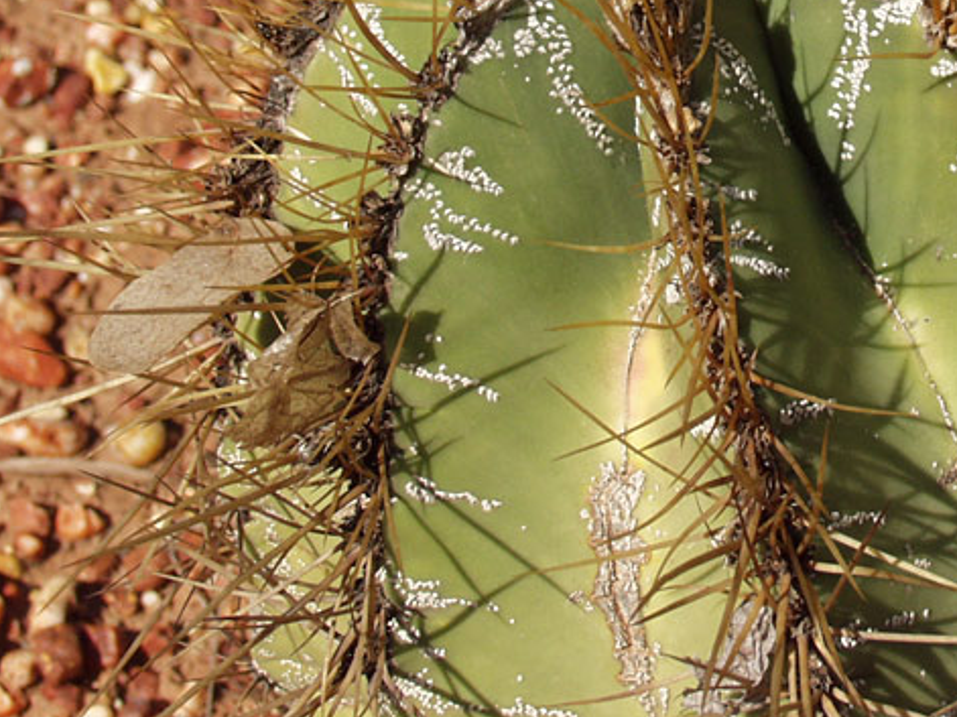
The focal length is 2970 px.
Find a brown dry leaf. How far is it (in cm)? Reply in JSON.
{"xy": [185, 293], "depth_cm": 36.4}
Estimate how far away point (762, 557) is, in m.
0.334
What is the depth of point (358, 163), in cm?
35.3
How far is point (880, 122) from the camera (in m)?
0.349
